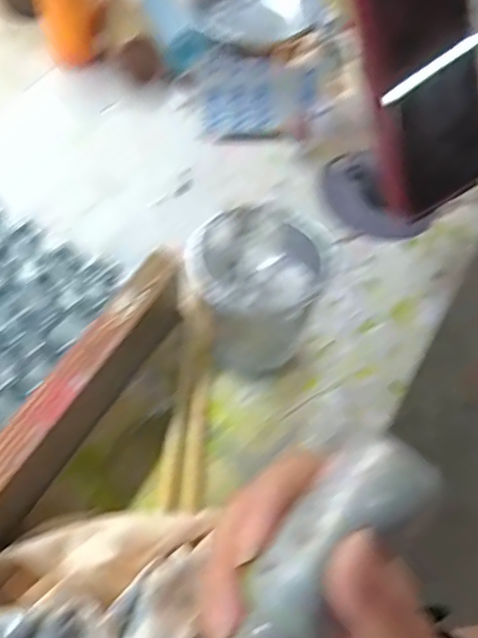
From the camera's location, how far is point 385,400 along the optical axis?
33.8 cm

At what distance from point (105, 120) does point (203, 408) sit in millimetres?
243

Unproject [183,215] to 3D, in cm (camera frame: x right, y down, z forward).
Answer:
(-3.7, -6.7, 41.0)

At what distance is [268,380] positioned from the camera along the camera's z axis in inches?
13.02

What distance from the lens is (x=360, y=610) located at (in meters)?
0.18

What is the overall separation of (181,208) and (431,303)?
6.77 inches

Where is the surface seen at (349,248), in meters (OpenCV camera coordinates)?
(0.070, -0.044, 0.398)

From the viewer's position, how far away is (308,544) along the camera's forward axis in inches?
7.42

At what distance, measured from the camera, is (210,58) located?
476 millimetres

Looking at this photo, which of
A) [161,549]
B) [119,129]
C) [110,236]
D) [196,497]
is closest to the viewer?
[161,549]

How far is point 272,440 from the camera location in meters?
0.32

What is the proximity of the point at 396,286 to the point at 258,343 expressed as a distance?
0.348ft

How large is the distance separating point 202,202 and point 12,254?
0.13 meters

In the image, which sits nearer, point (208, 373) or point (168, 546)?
point (168, 546)

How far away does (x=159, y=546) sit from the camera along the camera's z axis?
0.27 meters

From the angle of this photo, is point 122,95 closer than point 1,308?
No

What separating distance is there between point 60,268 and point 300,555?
21.3 centimetres

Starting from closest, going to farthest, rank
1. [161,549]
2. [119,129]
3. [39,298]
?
[161,549]
[39,298]
[119,129]

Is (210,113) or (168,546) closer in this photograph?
(168,546)

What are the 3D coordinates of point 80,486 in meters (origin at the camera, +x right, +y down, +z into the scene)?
(-0.076, 0.081, 0.290)

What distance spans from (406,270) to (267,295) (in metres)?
0.11

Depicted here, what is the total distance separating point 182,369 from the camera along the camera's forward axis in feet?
1.06

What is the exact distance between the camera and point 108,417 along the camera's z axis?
30.7 centimetres
